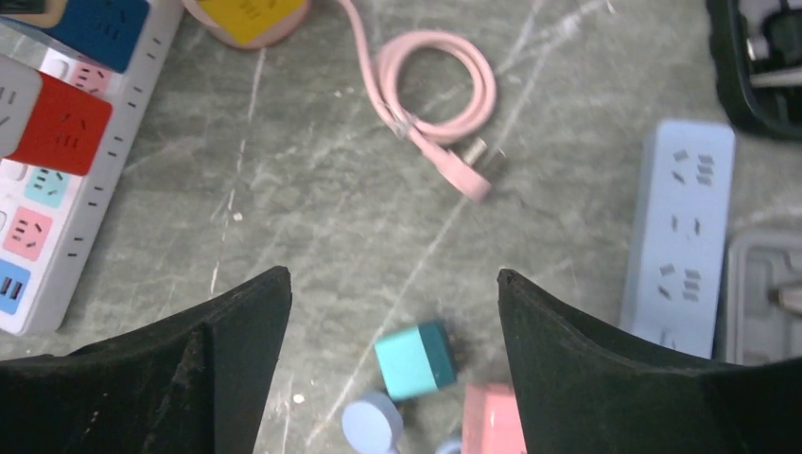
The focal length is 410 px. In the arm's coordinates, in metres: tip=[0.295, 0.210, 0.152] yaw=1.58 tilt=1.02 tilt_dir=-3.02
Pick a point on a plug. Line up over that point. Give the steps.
Plug: at (469, 170)
Spot straight below the gripper: (436, 279)
Gap right in the image ≈ 0.026 m
Gap up in the image ≈ 0.068 m
Image right, in the arm's axes = (cos(yaw), sin(yaw)) = (cos(1.58), sin(1.58)) = (-0.009, 1.000)
Image up, in the arm's axes = (-sin(yaw), cos(yaw)) = (-1.000, -0.009)
Move = gap right * image right + gap up * image up = 0.026 * (-0.009, 1.000) + 0.068 * (-1.000, -0.009) = (-0.068, 0.025) m
New position = tip + move = (0.295, 0.210) + (-0.068, 0.025) = (0.227, 0.235) m
Distance to move = sqrt((-0.068)^2 + 0.025^2) = 0.072 m
Lined up already (within 0.02 m)? 0.072 >= 0.02, so no
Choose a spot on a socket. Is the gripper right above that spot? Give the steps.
Socket: at (28, 227)
Spot straight below the gripper: (436, 279)
Gap right in the image ≈ -0.305 m
Gap up in the image ≈ 0.039 m
Image right, in the arm's axes = (cos(yaw), sin(yaw)) = (cos(1.58), sin(1.58)) = (-0.009, 1.000)
Image up, in the arm's axes = (-sin(yaw), cos(yaw)) = (-1.000, -0.009)
Move = gap right * image right + gap up * image up = -0.305 * (-0.009, 1.000) + 0.039 * (-1.000, -0.009) = (-0.036, -0.305) m
New position = tip + move = (0.295, 0.210) + (-0.036, -0.305) = (0.259, -0.095) m
Distance to move = sqrt((-0.036)^2 + (-0.305)^2) = 0.307 m
Lined up (within 0.02 m)? 0.307 >= 0.02, so no
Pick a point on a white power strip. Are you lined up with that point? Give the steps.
White power strip: at (40, 279)
Spot straight below the gripper: (436, 279)
Gap right in the image ≈ -0.291 m
Gap up in the image ≈ 0.000 m
Image right, in the arm's axes = (cos(yaw), sin(yaw)) = (cos(1.58), sin(1.58)) = (-0.009, 1.000)
Image up, in the arm's axes = (-sin(yaw), cos(yaw)) = (-1.000, -0.009)
Move = gap right * image right + gap up * image up = -0.291 * (-0.009, 1.000) + 0.000 * (-1.000, -0.009) = (0.003, -0.291) m
New position = tip + move = (0.295, 0.210) + (0.003, -0.291) = (0.298, -0.081) m
Distance to move = sqrt(0.003^2 + (-0.291)^2) = 0.291 m
Lined up (within 0.02 m)? 0.291 >= 0.02, so no
